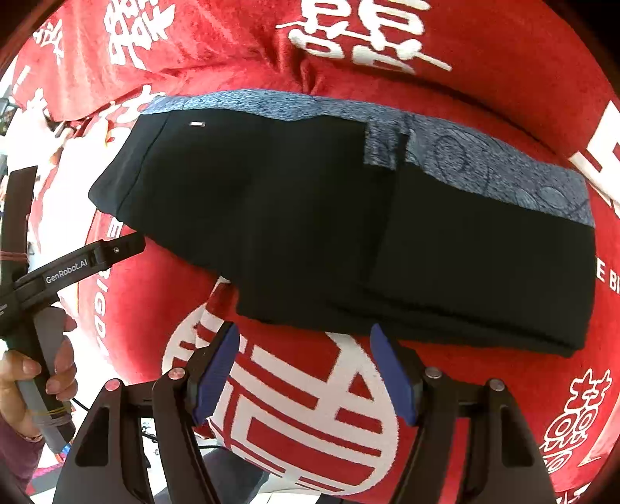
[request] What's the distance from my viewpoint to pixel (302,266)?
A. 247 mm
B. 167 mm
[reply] B. 167 mm
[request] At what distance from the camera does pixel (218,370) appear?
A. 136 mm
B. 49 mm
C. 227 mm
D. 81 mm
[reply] D. 81 mm
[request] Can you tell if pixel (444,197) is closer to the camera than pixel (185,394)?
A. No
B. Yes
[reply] A. No
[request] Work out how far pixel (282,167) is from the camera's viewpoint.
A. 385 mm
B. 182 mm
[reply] B. 182 mm
